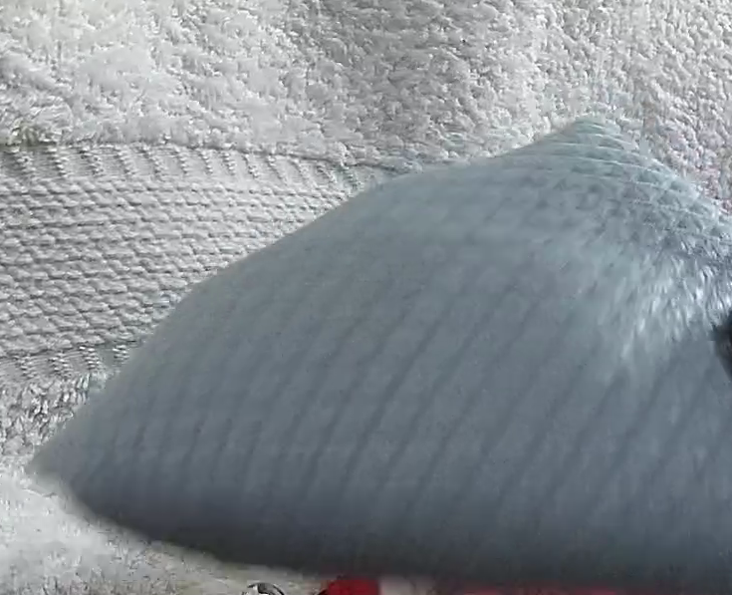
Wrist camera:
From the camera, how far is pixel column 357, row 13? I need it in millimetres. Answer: 168 millimetres
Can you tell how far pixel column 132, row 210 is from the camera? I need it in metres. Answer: 0.154 metres
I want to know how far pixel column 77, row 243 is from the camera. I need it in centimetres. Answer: 14.9 centimetres
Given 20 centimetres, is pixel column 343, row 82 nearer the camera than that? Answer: yes
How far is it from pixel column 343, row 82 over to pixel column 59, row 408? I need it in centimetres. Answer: 9.6 centimetres
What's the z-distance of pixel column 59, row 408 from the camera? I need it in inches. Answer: 6.0 inches
